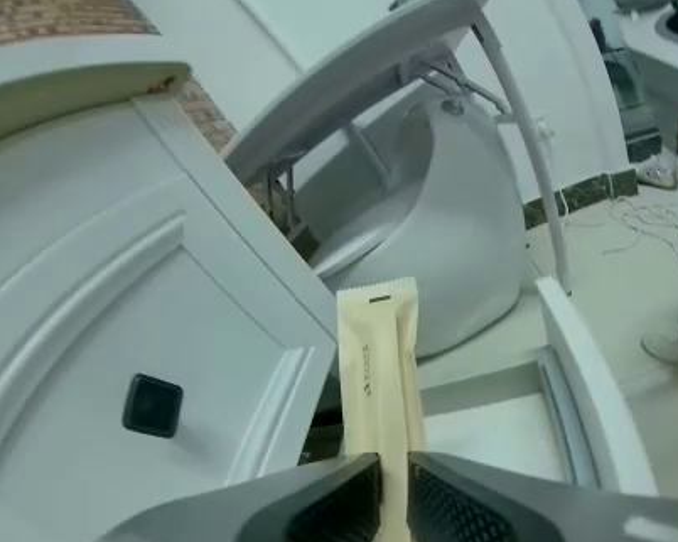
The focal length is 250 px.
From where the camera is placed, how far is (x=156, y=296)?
15.6 centimetres

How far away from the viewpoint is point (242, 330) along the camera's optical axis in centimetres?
19.9

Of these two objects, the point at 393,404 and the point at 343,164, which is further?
the point at 343,164

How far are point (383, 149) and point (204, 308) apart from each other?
0.965 meters

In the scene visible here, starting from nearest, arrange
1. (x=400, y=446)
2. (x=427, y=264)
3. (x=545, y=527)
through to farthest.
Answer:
(x=545, y=527) < (x=400, y=446) < (x=427, y=264)

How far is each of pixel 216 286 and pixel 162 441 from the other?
0.117m

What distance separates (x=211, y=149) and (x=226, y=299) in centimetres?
16.1

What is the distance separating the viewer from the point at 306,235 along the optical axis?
107.7 centimetres

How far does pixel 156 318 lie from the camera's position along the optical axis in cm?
15.0

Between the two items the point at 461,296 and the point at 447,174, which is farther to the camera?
the point at 461,296

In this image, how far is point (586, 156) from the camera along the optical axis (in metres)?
0.679

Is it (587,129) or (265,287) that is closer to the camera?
(265,287)

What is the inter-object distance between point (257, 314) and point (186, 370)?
0.077 meters

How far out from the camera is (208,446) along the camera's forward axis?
5.28 inches

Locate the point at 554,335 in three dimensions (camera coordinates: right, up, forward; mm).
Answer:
(164, -44, 149)

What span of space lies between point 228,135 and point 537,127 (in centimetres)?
120.7

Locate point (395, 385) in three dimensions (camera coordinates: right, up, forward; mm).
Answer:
(27, -57, 116)

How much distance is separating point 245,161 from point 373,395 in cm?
57.4

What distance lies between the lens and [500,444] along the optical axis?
183mm

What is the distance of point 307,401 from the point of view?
0.676 feet

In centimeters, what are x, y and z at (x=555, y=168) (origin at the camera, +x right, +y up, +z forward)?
(78.5, 43.1, 74.6)

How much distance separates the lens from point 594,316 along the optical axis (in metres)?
0.439

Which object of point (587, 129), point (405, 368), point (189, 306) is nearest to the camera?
point (405, 368)
